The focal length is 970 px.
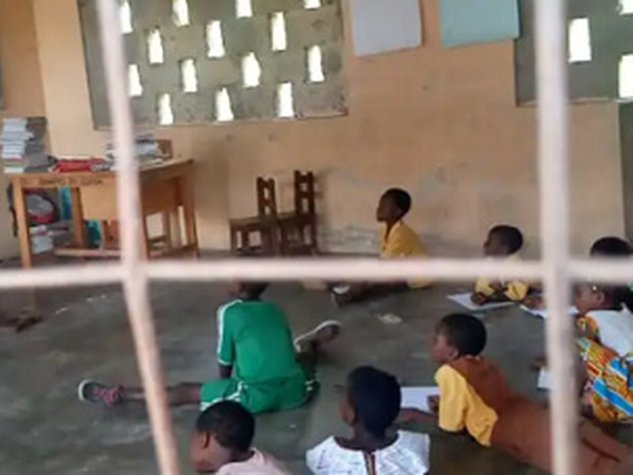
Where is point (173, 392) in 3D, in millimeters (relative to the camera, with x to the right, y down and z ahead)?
(-512, 557, 3471)

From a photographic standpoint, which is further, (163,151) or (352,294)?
(163,151)

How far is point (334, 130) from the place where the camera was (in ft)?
18.3

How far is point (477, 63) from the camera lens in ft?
16.7

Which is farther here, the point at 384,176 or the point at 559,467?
the point at 384,176

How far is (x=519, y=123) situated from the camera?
16.7 feet

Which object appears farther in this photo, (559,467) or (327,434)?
(327,434)

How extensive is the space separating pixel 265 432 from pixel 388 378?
95cm

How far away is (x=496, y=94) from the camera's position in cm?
510

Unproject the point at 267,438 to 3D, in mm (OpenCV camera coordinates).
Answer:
(-160, 654, 3159)

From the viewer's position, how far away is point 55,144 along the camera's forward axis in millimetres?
6545

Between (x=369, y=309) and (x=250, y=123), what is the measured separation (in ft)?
5.40

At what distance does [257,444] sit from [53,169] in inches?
108

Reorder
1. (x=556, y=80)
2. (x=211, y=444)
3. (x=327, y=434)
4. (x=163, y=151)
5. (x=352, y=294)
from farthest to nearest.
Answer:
(x=163, y=151)
(x=352, y=294)
(x=327, y=434)
(x=211, y=444)
(x=556, y=80)

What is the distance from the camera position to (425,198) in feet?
17.7

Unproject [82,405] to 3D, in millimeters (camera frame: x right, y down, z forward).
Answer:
(-869, 622, 3579)

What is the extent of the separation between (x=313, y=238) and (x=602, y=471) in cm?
327

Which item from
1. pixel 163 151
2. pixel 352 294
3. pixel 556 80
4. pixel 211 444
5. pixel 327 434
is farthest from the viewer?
pixel 163 151

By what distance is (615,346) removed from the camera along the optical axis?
9.79 ft

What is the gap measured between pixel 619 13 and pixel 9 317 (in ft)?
11.1

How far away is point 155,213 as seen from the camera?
18.6 feet

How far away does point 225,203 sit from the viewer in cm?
601

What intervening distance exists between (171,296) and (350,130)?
1384 mm
